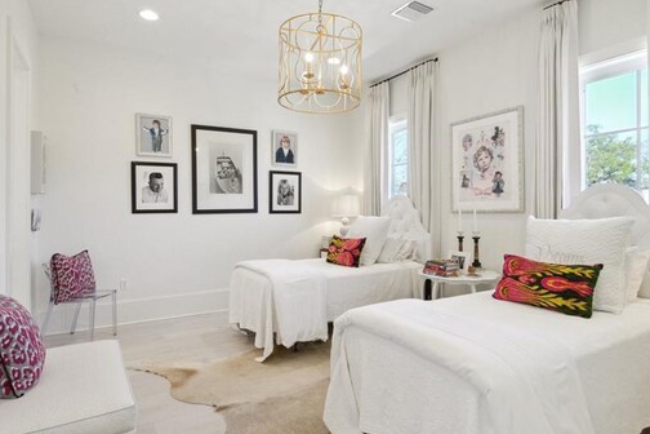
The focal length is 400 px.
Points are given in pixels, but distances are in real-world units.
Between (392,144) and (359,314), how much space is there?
3194mm

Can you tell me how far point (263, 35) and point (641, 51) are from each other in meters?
2.91

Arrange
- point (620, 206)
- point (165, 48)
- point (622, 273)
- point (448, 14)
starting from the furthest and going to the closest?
1. point (165, 48)
2. point (448, 14)
3. point (620, 206)
4. point (622, 273)

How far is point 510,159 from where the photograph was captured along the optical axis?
338 centimetres

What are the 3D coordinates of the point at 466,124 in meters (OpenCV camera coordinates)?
(1.33, -0.87, 3.74)

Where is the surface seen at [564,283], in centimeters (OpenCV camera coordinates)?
(128, 35, 215)

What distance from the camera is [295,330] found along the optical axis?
3174 millimetres

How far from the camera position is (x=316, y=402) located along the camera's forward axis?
2485 millimetres

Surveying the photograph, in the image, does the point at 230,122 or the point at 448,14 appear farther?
the point at 230,122

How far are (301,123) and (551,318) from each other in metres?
3.86

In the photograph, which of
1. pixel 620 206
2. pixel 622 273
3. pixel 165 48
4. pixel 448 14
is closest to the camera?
pixel 622 273

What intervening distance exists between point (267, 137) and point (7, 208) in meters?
2.97

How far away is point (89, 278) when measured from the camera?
3.67m

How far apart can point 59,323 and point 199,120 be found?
2.44 m

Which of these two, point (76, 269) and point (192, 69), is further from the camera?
point (192, 69)

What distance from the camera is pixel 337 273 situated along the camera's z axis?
3.46 m

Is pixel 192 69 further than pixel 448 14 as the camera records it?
Yes

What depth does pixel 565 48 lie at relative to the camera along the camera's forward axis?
2909 mm

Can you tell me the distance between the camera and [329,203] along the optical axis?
5368 millimetres

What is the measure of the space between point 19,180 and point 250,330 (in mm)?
2083

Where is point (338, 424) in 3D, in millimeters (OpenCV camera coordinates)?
(70, 1054, 2075)

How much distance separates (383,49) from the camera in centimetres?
399

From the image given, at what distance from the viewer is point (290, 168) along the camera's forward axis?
5088mm
